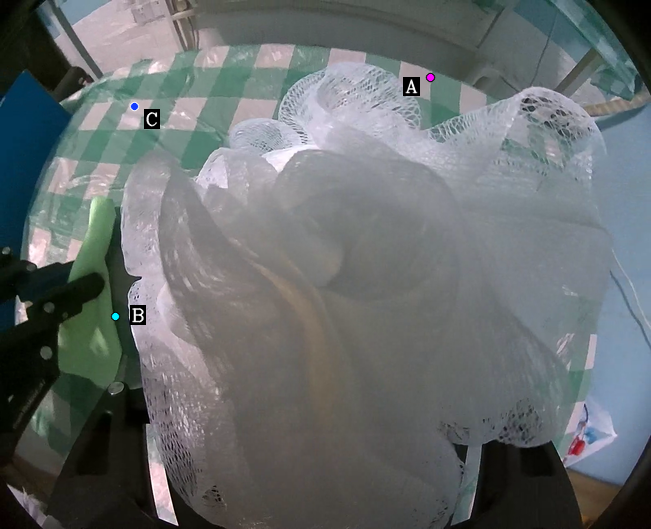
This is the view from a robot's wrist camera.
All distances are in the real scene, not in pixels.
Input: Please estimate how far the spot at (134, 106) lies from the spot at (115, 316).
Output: ~16.1 cm.
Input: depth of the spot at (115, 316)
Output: ~11.5 cm.
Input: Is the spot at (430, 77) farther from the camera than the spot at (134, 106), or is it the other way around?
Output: The spot at (430, 77).
